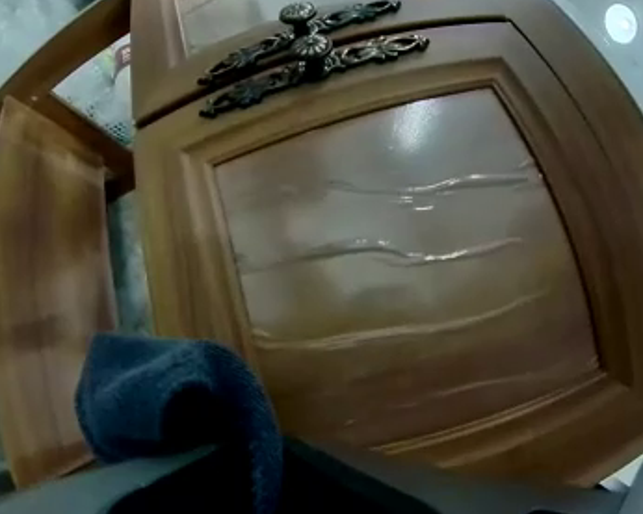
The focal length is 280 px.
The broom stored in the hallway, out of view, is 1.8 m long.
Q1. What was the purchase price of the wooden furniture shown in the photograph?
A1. The purchase price of the wooden furniture cannot be determined from the photograph.

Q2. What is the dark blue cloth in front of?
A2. The dark blue cloth is in front of the brown wooden furniture.

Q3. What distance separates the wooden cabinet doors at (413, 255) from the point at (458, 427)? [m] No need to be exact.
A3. 0.08 m

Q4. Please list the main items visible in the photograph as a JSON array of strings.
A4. ["wooden cabinet", "ornate metal handles", "dark blue cloth"]

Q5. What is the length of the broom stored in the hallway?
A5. The broom stored in the hallway is 1.8 m long.

